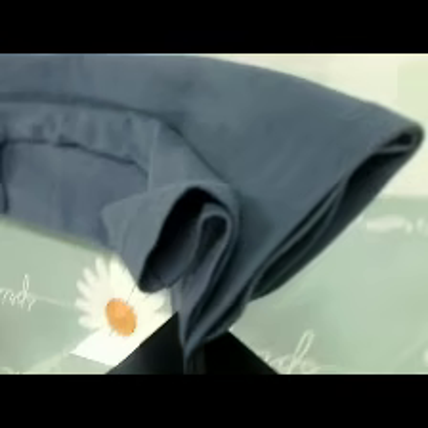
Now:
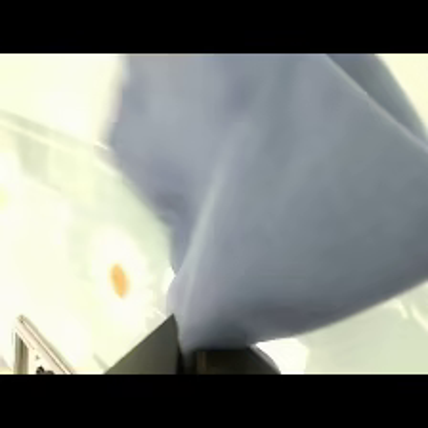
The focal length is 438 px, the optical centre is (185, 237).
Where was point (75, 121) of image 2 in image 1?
out of view
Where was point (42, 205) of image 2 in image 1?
out of view
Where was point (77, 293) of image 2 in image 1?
out of view
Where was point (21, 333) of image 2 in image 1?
out of view
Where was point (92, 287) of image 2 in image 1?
out of view
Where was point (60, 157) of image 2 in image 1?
out of view
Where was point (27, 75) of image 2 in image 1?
out of view
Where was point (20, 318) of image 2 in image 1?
out of view
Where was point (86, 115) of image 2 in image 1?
out of view
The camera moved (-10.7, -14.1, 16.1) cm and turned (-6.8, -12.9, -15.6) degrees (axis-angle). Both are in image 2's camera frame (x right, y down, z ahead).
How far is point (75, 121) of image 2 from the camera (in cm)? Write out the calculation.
Match in image 1: out of view, so can't triangulate
Depth: about 49.7 cm
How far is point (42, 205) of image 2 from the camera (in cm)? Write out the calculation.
Match in image 1: out of view, so can't triangulate
Depth: about 61.0 cm
